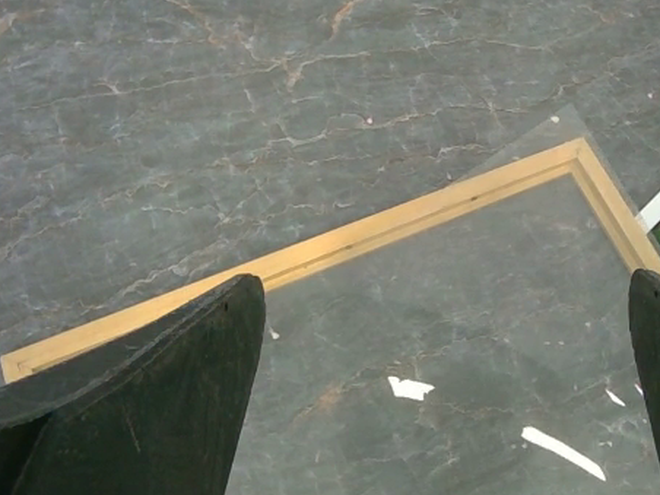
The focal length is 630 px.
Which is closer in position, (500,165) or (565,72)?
(500,165)

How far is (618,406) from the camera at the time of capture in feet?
1.380

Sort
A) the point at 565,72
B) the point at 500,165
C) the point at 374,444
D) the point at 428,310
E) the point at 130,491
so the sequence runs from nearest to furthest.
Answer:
the point at 130,491 < the point at 374,444 < the point at 428,310 < the point at 500,165 < the point at 565,72

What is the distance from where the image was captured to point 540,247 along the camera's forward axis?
466 mm

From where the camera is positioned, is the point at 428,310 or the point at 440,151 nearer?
the point at 428,310

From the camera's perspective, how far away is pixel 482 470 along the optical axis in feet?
1.347

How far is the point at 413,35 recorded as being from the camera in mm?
542

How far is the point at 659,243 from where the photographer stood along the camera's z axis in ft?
1.517

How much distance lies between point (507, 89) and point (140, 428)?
48.5 cm

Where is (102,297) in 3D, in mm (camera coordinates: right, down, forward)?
(-148, 32, 462)

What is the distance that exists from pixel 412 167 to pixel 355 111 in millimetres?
68

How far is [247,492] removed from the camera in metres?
0.413

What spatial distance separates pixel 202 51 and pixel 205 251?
177 millimetres

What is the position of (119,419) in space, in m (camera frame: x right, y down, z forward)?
(-0.027, 0.023, 0.092)

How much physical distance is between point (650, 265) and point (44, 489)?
0.456 meters

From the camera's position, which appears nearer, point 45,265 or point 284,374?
point 284,374

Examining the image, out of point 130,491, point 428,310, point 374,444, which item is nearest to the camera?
point 130,491

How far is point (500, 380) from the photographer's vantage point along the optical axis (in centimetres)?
43.1

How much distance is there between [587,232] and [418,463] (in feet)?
0.706

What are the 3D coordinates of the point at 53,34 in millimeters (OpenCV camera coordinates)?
(-218, -172, 546)

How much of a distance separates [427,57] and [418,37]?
0.076ft

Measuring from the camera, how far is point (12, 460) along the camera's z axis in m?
0.073

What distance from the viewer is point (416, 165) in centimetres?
49.5
